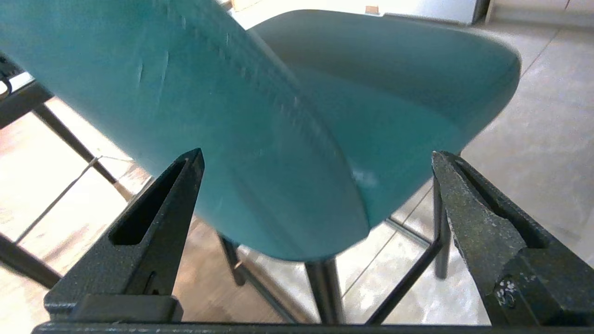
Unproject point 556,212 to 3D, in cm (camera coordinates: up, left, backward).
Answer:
(-12.2, -71.5, -82.5)

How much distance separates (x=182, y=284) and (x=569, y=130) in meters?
1.35

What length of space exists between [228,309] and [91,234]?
60.7cm

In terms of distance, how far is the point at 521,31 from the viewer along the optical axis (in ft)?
4.98

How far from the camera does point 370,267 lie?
0.80 meters

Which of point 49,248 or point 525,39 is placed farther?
point 525,39

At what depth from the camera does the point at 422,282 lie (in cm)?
75.3

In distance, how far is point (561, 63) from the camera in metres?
1.28

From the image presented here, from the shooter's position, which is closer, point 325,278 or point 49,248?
point 325,278

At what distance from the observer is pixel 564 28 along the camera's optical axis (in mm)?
1431

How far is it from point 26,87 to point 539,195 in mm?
1342

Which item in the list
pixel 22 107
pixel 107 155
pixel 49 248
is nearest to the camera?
pixel 22 107

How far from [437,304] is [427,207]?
0.941 feet

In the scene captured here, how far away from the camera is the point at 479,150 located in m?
1.03

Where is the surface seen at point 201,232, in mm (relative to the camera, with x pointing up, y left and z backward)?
(-206, 313, -965)

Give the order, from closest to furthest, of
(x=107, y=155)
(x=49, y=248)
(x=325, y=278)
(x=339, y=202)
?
(x=339, y=202) < (x=325, y=278) < (x=49, y=248) < (x=107, y=155)

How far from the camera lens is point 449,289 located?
28.71 inches

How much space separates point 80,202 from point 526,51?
2039 mm

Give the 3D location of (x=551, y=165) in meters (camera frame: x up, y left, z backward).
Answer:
(0.010, -0.791, -0.932)

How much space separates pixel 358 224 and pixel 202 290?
730 mm

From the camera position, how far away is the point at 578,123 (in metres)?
1.03

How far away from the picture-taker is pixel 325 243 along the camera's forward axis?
0.25 m

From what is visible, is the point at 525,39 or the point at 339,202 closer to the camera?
the point at 339,202
